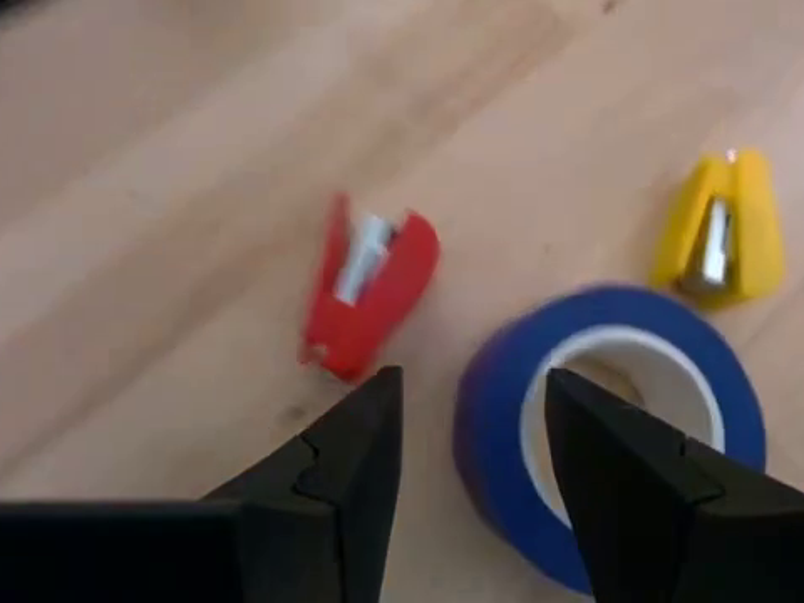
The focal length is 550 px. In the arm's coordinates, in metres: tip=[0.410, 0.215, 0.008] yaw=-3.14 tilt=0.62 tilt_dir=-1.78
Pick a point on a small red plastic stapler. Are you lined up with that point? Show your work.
Small red plastic stapler: at (367, 288)
Spot straight below the gripper: (479, 394)
Error right in the picture ≈ -0.023 m
Error up in the picture ≈ 0.021 m
Picture right, in the arm's axes = (cos(yaw), sin(yaw)) = (cos(-3.14), sin(-3.14)) = (-1.000, -0.002)
Picture up, in the arm's axes = (-sin(yaw), cos(yaw)) = (0.002, -1.000)
Move = error right · picture right + error up · picture up = -0.023 · (-1.000, -0.002) + 0.021 · (0.002, -1.000) = (0.023, -0.021) m
New position = tip + move = (0.410, 0.215) + (0.023, -0.021) = (0.433, 0.194) m
Length of the move = √(0.023² + (-0.021)²) = 0.031 m
Lined up (within 0.02 m)? 0.031 ≥ 0.02, so no
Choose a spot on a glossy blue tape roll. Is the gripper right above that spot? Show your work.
Glossy blue tape roll: at (501, 416)
Spot straight below the gripper: (479, 394)
Error right in the picture ≈ 0.004 m
Error up in the picture ≈ -0.005 m
Picture right, in the arm's axes = (cos(yaw), sin(yaw)) = (cos(-3.14), sin(-3.14)) = (-1.000, -0.002)
Picture up, in the arm's axes = (-sin(yaw), cos(yaw)) = (0.002, -1.000)
Move = error right · picture right + error up · picture up = 0.004 · (-1.000, -0.002) + (-0.005) · (0.002, -1.000) = (-0.004, 0.005) m
New position = tip + move = (0.410, 0.215) + (-0.004, 0.005) = (0.406, 0.220) m
Length of the move = √((-0.004)² + 0.005²) = 0.006 m
Lined up (within 0.02 m)? 0.006 < 0.02, so yes
